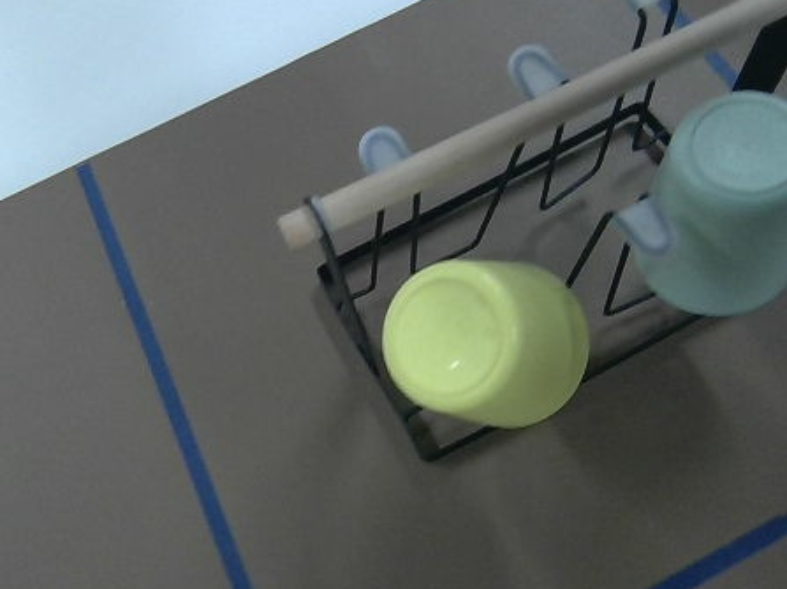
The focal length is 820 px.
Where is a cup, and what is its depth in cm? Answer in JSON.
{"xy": [485, 340], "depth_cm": 31.2}
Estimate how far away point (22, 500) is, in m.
0.473
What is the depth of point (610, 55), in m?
0.550
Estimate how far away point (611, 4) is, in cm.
56.6
